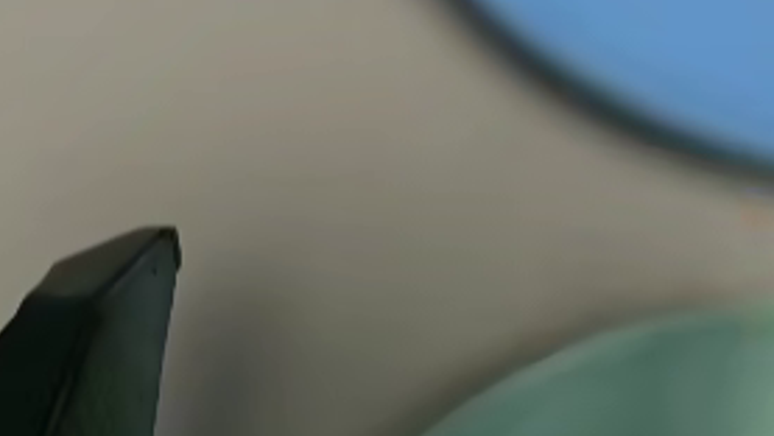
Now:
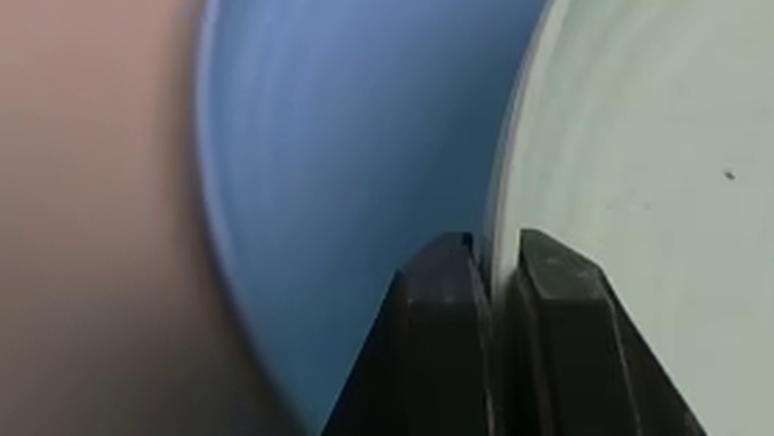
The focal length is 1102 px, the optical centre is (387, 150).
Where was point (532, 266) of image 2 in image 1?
on the gripper
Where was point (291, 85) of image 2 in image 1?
out of view
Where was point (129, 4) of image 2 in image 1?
out of view
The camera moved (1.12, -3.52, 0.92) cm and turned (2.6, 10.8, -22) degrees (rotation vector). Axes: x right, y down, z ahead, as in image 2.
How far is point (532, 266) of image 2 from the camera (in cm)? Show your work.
In image 1: it moves with the camera, so can't triangulate
Estimated depth ~ 10.4 cm
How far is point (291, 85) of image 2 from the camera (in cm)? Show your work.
In image 1: out of view, so can't triangulate
Estimated depth ~ 21.2 cm
